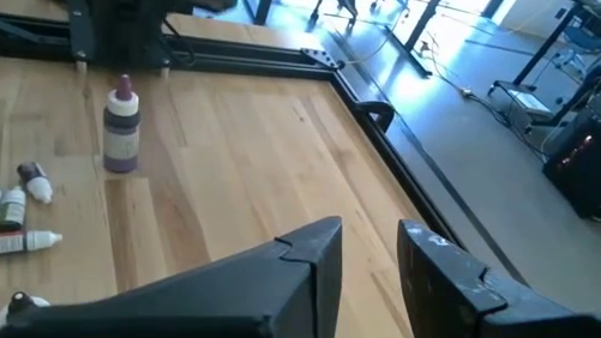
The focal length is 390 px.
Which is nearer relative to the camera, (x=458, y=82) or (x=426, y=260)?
(x=426, y=260)

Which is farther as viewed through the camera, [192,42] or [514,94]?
[514,94]

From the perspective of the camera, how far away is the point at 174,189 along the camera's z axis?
0.463 meters

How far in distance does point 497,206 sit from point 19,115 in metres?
2.202

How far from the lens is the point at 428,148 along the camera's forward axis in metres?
2.324

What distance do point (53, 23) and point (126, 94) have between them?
0.289 meters

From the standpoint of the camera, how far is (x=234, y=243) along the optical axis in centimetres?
43.6

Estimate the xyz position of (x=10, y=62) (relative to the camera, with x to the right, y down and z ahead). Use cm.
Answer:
(-36.2, -13.3, 52.1)

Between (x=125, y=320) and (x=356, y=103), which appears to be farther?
(x=356, y=103)

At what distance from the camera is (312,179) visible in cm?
55.1

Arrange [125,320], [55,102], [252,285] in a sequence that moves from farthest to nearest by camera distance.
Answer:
1. [55,102]
2. [252,285]
3. [125,320]

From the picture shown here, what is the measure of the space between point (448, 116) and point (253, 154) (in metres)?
2.440

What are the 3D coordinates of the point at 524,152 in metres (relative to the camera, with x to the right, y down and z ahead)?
(1.638, -0.118, 2.695)

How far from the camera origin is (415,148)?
2.280m

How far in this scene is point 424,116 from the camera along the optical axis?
257.6 cm

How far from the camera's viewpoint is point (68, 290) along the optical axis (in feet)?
1.160

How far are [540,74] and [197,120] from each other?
3.894 metres

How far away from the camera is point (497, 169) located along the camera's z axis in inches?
94.68

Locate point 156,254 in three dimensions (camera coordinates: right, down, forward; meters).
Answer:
(-0.141, 0.085, 0.400)

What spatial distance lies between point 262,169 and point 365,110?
251 mm

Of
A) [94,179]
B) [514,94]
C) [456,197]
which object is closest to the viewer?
[94,179]

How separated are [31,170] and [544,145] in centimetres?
324.8

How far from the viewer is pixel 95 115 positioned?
1.657ft
